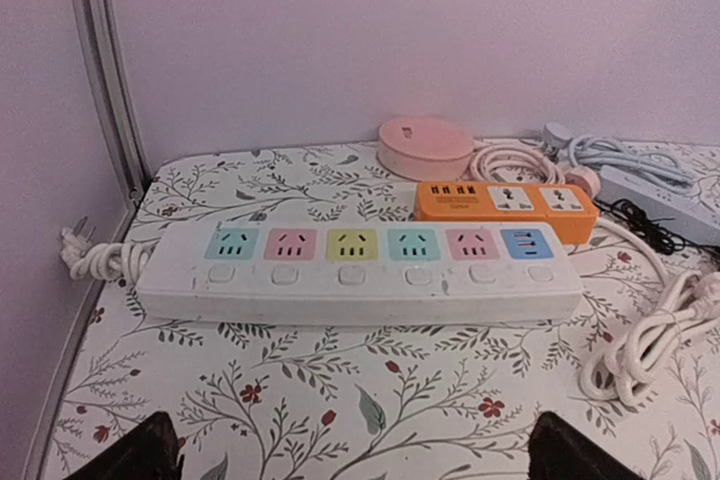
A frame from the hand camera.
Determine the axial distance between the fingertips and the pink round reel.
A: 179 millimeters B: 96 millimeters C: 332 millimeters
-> C
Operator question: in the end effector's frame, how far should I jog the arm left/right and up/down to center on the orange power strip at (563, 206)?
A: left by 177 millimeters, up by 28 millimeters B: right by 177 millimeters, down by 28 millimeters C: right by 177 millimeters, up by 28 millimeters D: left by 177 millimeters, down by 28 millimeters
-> B
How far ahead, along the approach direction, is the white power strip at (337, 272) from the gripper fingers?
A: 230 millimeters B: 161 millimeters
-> B
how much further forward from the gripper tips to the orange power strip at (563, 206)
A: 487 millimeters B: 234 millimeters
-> B
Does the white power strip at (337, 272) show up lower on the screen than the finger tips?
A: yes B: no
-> B
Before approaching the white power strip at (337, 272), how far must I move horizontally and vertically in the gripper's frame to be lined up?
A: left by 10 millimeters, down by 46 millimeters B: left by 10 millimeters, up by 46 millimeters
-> A
